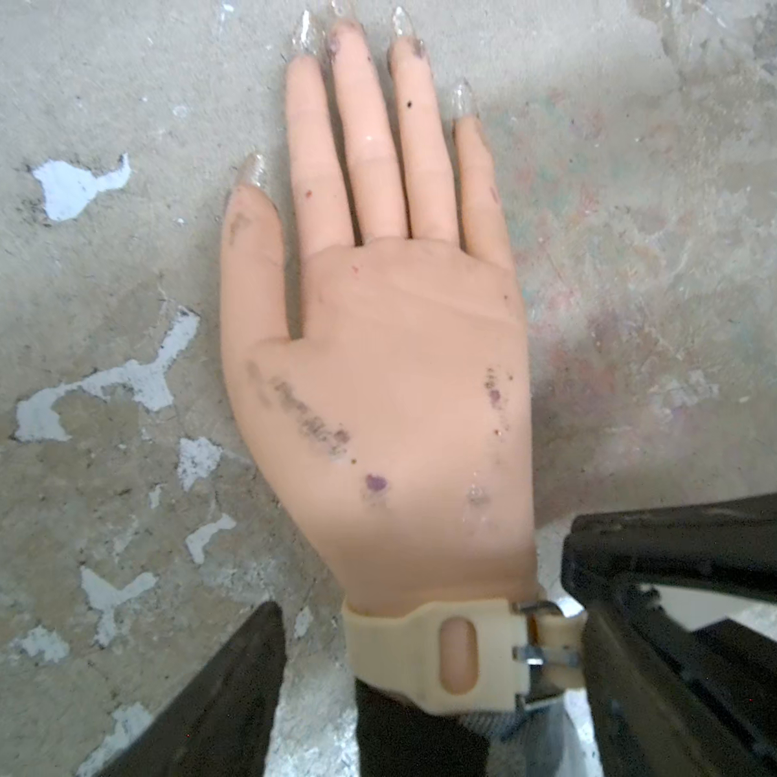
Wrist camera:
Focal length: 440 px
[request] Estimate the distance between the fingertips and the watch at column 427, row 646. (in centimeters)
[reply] 0.5 cm
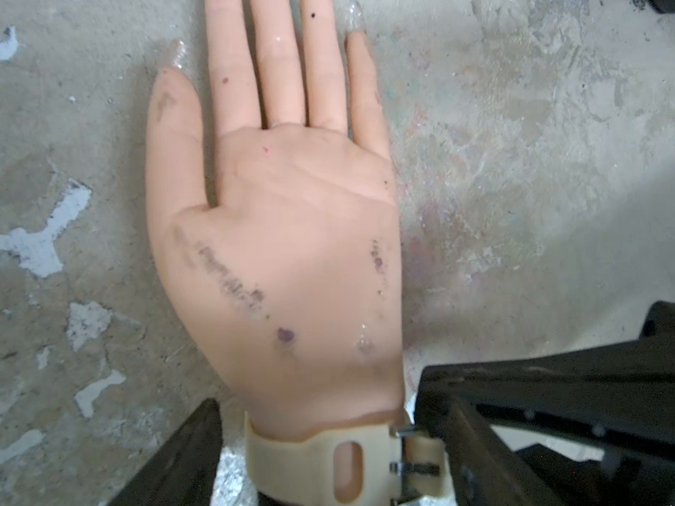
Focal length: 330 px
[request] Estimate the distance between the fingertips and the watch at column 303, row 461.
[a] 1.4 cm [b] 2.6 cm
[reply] [a]
